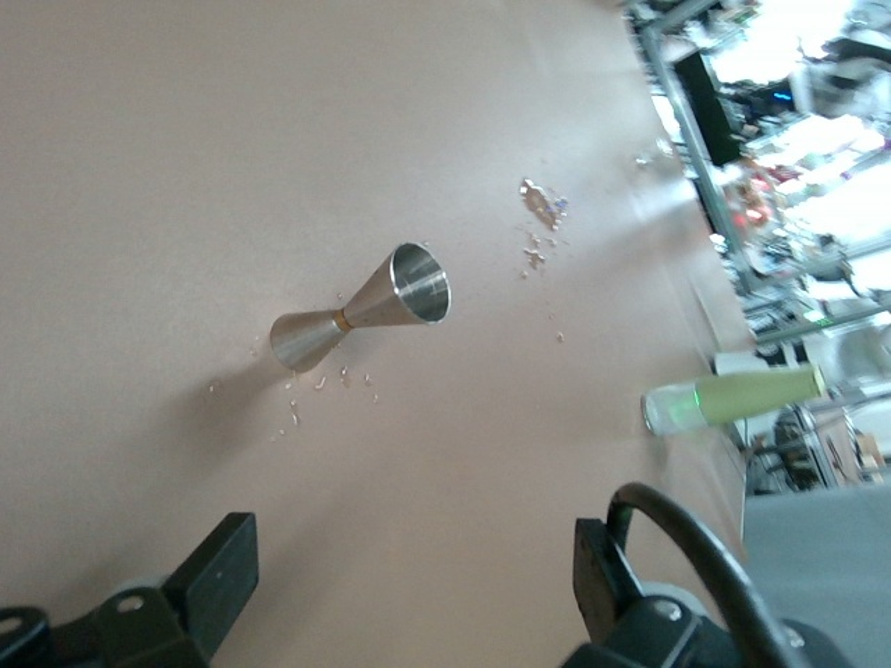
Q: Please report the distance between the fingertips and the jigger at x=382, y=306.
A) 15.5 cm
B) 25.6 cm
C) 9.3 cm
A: A
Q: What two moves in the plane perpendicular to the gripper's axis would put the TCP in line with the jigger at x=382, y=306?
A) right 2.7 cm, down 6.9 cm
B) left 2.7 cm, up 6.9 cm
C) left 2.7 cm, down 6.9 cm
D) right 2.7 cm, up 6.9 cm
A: B
